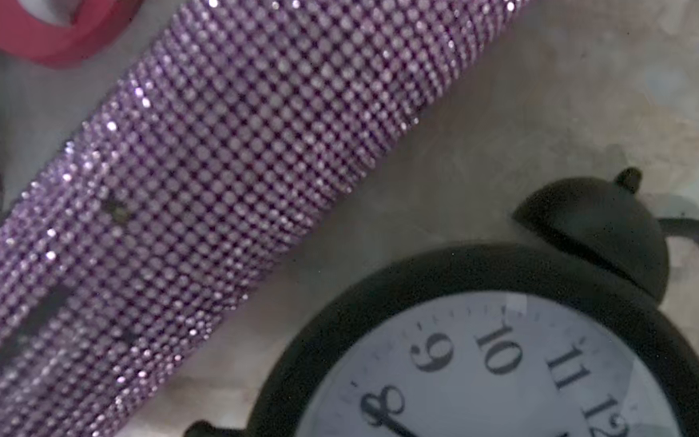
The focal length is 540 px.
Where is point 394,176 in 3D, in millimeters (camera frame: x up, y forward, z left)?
(9, 129, -11)

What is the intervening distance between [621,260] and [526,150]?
1.51 inches

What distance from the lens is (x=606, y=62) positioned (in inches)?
4.77

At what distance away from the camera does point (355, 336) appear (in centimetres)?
9.2

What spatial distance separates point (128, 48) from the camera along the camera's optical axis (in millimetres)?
140

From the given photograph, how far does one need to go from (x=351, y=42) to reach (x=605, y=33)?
0.204ft

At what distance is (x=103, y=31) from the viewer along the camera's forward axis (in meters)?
0.135

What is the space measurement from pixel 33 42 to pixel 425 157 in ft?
0.268

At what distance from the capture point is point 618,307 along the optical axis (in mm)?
81

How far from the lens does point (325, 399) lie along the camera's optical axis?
0.095m

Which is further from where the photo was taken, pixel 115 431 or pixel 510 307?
pixel 115 431

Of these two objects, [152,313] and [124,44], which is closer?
[152,313]

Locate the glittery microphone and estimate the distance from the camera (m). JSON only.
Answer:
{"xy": [237, 156], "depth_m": 0.104}

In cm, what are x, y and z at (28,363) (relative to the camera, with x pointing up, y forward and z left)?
(-2.5, 10.7, 5.4)

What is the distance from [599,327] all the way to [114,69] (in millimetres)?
117

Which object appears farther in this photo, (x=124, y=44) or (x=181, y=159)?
(x=124, y=44)

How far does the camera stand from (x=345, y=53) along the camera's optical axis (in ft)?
0.335

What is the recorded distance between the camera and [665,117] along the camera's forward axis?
11.8cm
